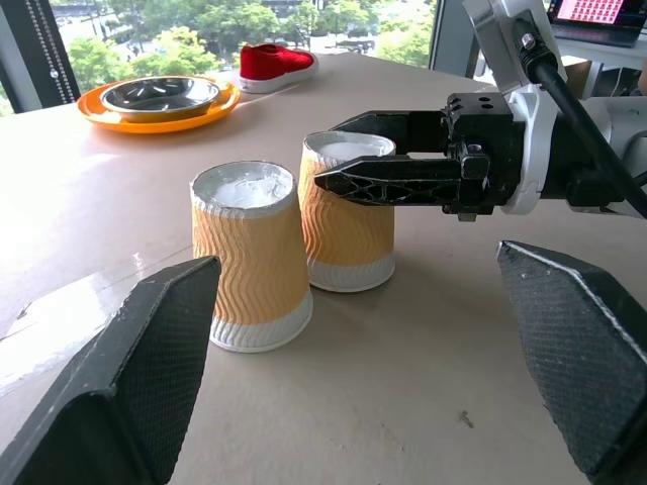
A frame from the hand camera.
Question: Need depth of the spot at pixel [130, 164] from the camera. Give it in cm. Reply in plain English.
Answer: Seen from the camera, the spot at pixel [130, 164] lies at a depth of 41 cm.

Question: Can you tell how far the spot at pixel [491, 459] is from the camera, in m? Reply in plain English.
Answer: The distance from the camera to the spot at pixel [491, 459] is 0.18 m.

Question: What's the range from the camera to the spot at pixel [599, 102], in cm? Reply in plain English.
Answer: The range from the camera to the spot at pixel [599, 102] is 19 cm.

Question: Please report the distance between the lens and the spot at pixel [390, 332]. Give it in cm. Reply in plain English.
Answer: The range from the camera to the spot at pixel [390, 332] is 23 cm.

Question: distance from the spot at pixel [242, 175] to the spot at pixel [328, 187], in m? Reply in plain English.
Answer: Measured in 3D, the distance from the spot at pixel [242, 175] to the spot at pixel [328, 187] is 0.05 m.

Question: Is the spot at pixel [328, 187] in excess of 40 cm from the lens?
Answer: no

